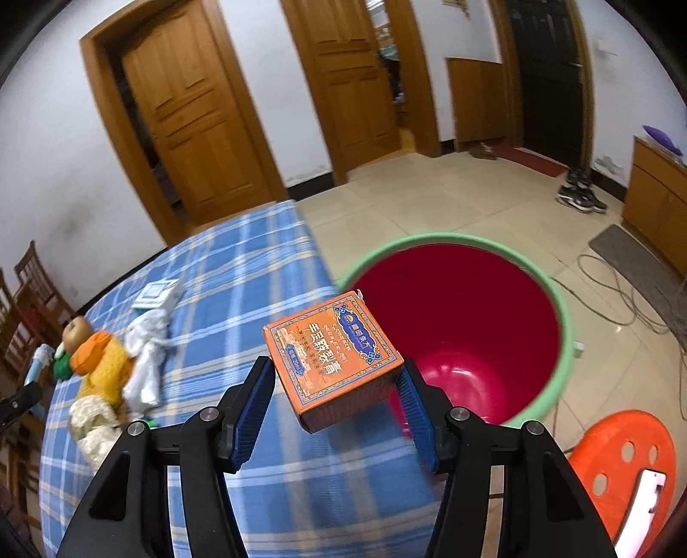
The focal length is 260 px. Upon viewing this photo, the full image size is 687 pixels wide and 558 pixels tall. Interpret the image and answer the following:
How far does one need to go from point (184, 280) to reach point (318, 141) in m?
1.644

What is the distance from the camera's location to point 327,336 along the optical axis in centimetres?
10.8

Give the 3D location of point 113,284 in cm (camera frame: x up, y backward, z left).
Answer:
(7.8, -162.8, 187.9)

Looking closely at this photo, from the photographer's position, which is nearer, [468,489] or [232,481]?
[468,489]

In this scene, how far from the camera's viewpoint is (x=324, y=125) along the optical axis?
1555 millimetres

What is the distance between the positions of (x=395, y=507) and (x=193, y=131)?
7.324 ft

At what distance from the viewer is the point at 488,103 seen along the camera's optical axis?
165.2 centimetres

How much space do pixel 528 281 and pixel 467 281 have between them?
89 mm

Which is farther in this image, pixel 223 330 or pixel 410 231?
pixel 410 231

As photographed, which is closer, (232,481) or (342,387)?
(342,387)

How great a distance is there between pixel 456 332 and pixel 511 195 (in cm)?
143.6

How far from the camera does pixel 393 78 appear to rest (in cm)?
215.9

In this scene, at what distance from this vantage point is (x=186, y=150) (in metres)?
1.600

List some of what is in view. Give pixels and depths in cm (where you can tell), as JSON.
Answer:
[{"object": "orange stool", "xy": [623, 464]}, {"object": "orange printed box", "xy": [331, 356], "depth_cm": 10.2}]

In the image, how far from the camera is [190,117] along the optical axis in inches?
55.92

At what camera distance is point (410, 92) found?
1.720m

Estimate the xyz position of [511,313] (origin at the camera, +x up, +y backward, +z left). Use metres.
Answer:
(-0.023, -0.271, -0.210)

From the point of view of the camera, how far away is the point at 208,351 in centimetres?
23.0
